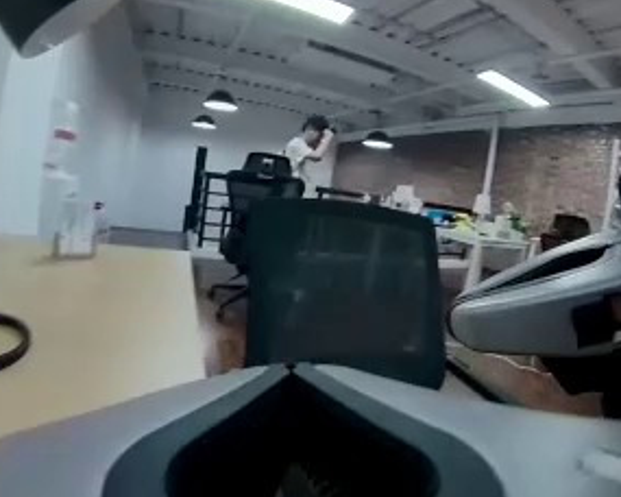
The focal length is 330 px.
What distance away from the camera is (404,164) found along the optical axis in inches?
217.02

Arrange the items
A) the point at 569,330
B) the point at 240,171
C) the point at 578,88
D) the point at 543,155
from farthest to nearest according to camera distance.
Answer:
the point at 543,155 → the point at 578,88 → the point at 240,171 → the point at 569,330

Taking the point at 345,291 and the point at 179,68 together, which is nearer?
the point at 345,291

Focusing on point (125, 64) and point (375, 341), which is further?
point (125, 64)

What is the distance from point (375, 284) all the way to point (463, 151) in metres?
5.345

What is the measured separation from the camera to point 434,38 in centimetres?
350.0

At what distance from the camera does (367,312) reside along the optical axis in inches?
29.31

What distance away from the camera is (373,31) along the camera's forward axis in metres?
3.541

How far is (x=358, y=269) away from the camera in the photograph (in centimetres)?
75.1

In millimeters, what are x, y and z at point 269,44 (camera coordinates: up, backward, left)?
(2821, -4008, 545)

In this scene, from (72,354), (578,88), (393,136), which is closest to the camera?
(72,354)

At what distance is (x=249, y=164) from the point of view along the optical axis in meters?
2.086

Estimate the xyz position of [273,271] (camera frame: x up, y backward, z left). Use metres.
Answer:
(-0.047, -0.662, 0.074)

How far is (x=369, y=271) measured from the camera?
0.760 m

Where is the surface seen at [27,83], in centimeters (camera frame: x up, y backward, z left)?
(66.4, -98.6, 118.7)

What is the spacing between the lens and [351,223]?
764mm

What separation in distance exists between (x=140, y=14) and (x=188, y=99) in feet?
4.842

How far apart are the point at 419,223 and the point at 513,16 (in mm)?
2708

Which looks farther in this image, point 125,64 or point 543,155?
point 543,155

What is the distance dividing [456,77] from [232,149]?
3.554 meters

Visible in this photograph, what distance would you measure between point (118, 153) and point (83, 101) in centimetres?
153.5

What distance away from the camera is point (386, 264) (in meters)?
0.779

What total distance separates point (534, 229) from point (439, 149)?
6.832 feet
